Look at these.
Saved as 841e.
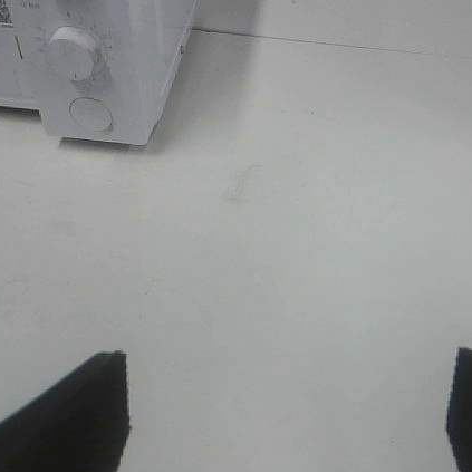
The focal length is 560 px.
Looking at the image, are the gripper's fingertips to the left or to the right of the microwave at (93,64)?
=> right
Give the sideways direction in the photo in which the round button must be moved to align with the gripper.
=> right
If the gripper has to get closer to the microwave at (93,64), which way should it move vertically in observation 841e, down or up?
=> up
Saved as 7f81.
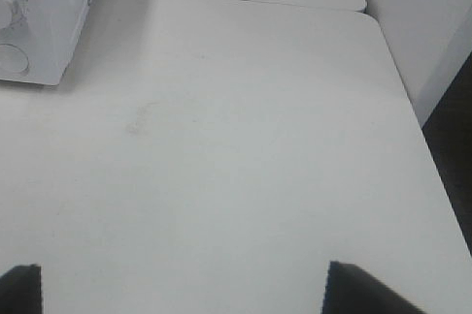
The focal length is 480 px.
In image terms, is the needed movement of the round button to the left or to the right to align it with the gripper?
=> right
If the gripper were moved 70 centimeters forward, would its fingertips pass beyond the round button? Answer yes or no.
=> yes
